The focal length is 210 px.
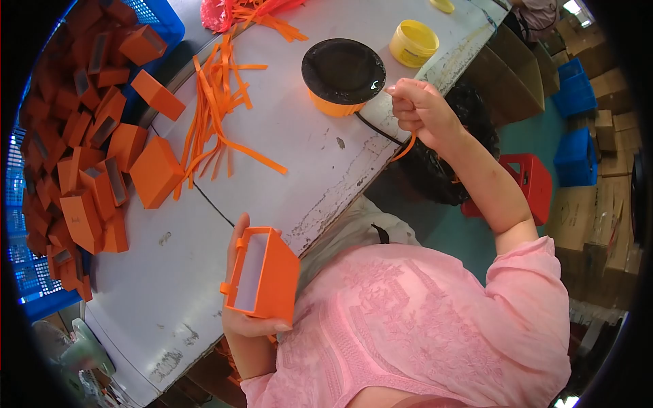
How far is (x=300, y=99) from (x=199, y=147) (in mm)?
188

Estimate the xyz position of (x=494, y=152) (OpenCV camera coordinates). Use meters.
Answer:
(0.710, -0.198, 0.665)

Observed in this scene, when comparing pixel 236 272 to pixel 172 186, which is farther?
pixel 172 186

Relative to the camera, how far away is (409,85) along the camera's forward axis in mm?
220

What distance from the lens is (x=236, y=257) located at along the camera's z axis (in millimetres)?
199

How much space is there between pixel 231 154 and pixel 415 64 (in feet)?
1.198

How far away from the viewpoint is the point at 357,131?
32.0 centimetres

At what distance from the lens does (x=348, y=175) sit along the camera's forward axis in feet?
1.049

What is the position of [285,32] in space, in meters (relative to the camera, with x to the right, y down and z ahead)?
(-0.083, -0.326, 0.310)

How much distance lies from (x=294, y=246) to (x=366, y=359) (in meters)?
0.195

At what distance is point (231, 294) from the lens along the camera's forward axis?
0.177 m

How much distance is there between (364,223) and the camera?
44.2 centimetres

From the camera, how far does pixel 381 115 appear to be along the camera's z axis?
12.80 inches

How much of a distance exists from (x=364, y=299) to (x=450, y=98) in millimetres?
885

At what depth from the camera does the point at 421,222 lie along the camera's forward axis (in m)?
1.116

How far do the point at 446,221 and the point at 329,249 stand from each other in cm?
97.1

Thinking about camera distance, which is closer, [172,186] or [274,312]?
[274,312]

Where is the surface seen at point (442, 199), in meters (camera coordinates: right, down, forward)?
(0.416, 0.004, 0.677)

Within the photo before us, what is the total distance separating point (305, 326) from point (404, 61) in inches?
18.37

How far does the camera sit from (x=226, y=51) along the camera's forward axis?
29.9 cm
